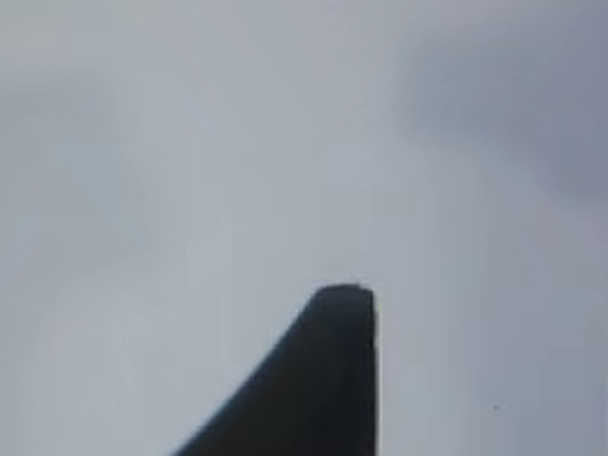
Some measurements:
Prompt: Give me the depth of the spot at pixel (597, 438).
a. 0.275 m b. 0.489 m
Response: a

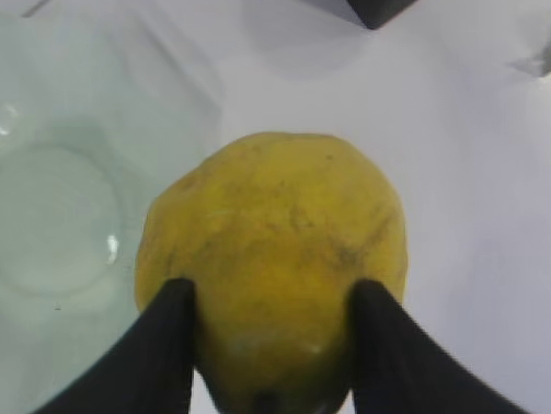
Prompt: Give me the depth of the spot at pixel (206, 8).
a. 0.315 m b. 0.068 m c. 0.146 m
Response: a

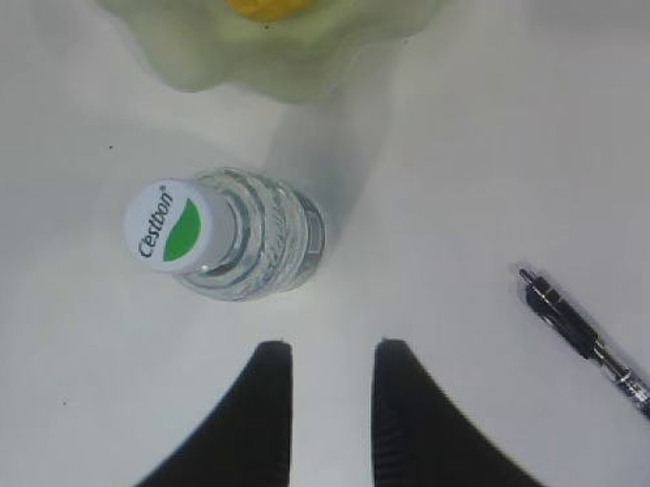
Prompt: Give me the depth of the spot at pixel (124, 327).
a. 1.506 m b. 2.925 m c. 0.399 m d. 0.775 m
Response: c

